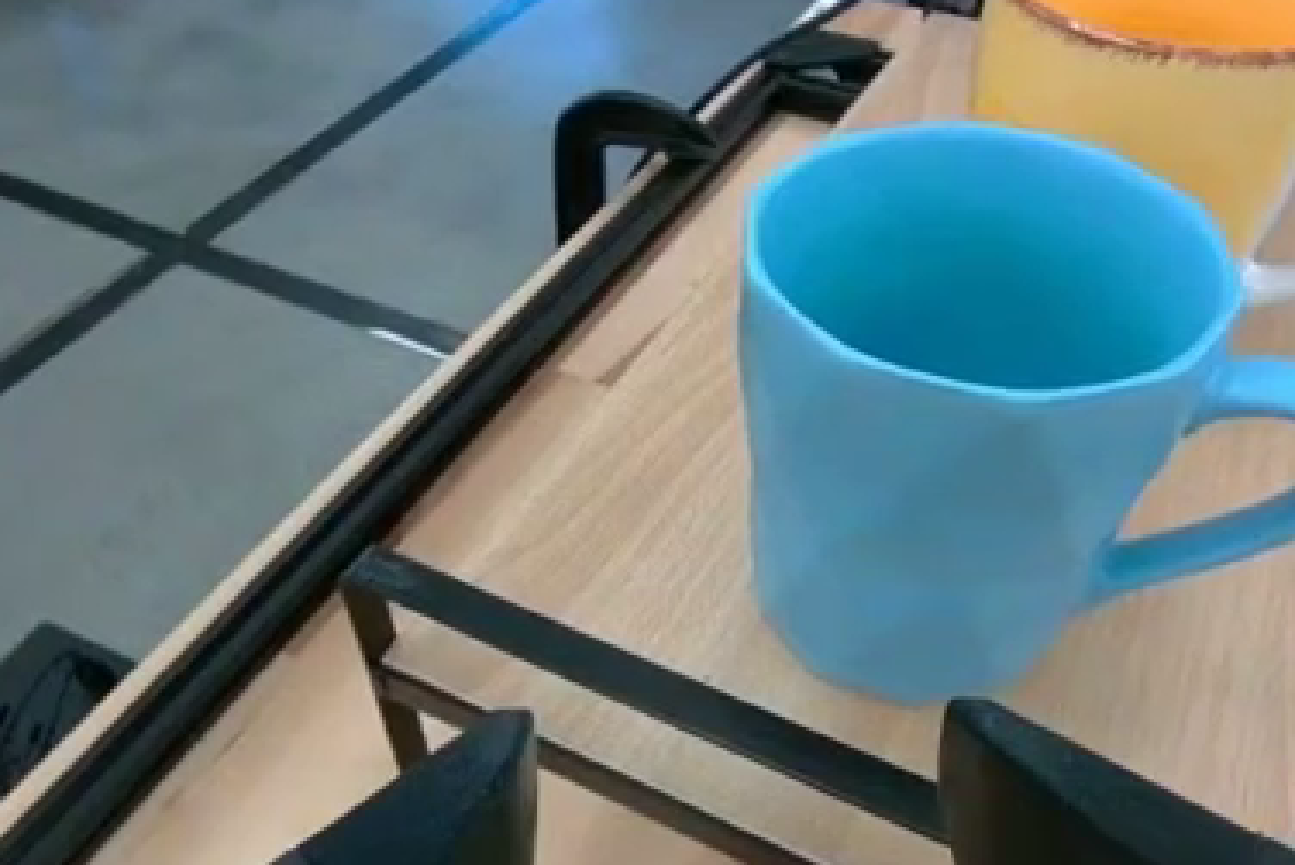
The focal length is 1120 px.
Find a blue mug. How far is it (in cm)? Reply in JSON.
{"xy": [990, 284], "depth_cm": 23.4}
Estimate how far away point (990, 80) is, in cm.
27.3
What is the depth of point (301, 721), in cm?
42.1
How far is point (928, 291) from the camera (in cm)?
23.7
